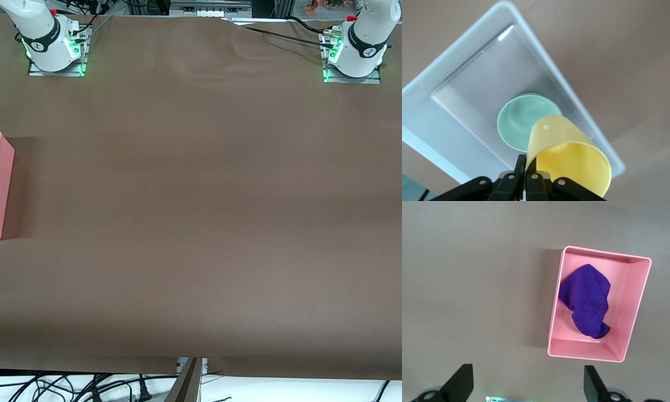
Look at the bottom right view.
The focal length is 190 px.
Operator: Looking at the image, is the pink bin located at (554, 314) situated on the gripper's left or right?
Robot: Right, no doubt.
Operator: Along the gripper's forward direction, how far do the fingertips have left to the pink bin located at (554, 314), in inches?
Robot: I'd say 14.9 in.
